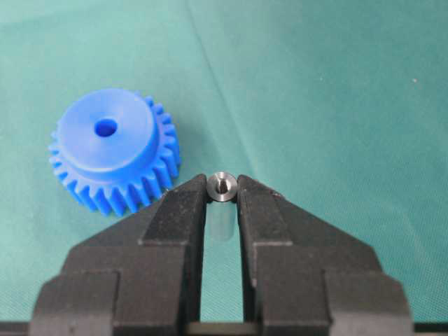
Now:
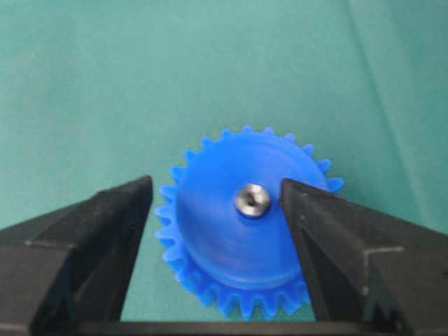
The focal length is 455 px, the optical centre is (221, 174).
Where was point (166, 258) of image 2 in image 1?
[56, 173]
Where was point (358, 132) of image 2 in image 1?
[197, 94]
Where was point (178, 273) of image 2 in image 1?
[64, 182]
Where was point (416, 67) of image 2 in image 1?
[237, 49]
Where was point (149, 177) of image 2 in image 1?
moved
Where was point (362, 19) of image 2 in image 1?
[201, 22]
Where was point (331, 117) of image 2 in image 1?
[179, 86]
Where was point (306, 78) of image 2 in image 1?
[162, 63]
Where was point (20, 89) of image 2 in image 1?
out of view
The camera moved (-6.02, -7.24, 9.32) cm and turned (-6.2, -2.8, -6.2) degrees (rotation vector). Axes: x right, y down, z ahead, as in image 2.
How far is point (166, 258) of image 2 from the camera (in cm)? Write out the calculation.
Same point in image 1: (56, 173)
Lens distortion: small
Corrected for the turn = (56, 173) rotated by (6.2, 2.8, 6.2) degrees = (83, 108)
Shift in y = 108 - 258 = -150 px
Pixels from centre = 108 - 174 = -66 px
Depth = (focal length * move down - pixels from centre * move ahead) / shift = (455 * (-7.24) - (-66) * 9.32) / (-150) = (-3294.2 - (-615.12)) / (-150) = -2679.08 / (-150) = 17.9 cm
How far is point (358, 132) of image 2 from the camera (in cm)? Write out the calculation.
Same point in image 1: (197, 94)
Lens distortion: small
Corrected for the turn = (197, 94) rotated by (6.2, 2.8, 6.2) degrees = (231, 41)
Shift in x = 231 - 358 = -127 px
Pixels from centre = 231 - 221 = 10 px
Depth = (focal length * move right - pixels from centre * move ahead) / shift = (455 * (-6.02) - 10 * 9.32) / (-127) = (-2739.1 - 93.2) / (-127) = -2832.3 / (-127) = 22.3 cm
